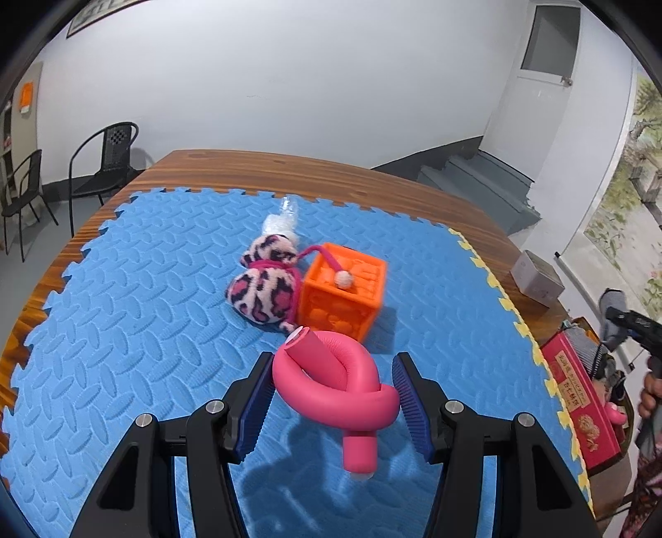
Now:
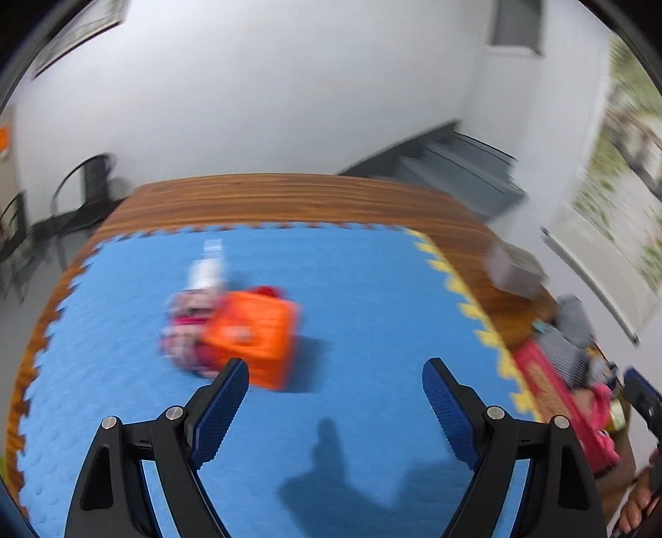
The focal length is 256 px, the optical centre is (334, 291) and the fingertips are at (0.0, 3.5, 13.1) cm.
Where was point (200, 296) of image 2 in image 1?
[285, 240]
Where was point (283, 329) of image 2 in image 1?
[378, 282]
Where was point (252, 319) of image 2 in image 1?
[346, 269]
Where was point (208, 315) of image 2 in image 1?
[288, 261]
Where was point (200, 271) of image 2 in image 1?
[275, 222]
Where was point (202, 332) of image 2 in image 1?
[286, 277]
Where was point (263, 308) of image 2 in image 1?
[355, 261]
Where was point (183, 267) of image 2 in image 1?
[235, 223]
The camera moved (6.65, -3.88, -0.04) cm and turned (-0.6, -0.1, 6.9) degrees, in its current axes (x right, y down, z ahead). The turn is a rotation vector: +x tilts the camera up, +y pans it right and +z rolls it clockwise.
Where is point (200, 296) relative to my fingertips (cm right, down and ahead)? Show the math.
Match in image 1: (285, 240)
Lens distortion: too large to triangulate
Estimated depth ≈ 18.5 cm
Right of the camera ≈ -10.8 cm
Down from the camera ≈ 0.4 cm
From the fingertips = (right, down, depth) - fingertips = (-10.8, 0.4, 18.5) - (0.0, 3.5, 13.1) = (-10.8, -3.1, 5.4) cm
Between the fingers? no
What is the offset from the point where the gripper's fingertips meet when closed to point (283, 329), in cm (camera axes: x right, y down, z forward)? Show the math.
Match in image 1: (378, 282)
Lens distortion: small
Without the rotation = (378, 282) rotated by (0.6, 0.1, -6.9) degrees = (377, 274)
Parallax in x = 377 - 283 = 94 px
Pixels from centre = 377 - 334 = 43 px
Depth = (focal length · move right - pixels from centre · move ahead) / parallax = (256 · 6.65 - 43 · (-0.04)) / 94 = (1702.4 - (-1.72)) / 94 = 1704.12 / 94 = 18.1 cm
Right of the camera = (x - centre x) · depth / focal length = (283 - 334) · 18.1 / 256 = -3.6 cm
Down from the camera = (y - centre y) · depth / focal length = (329 - 291) · 18.1 / 256 = 2.7 cm
From the fingertips = (right, down, depth) - fingertips = (-3.6, 2.7, 18.1) - (0.0, 3.5, 13.1) = (-3.6, -0.8, 5.0) cm
Between the fingers? no
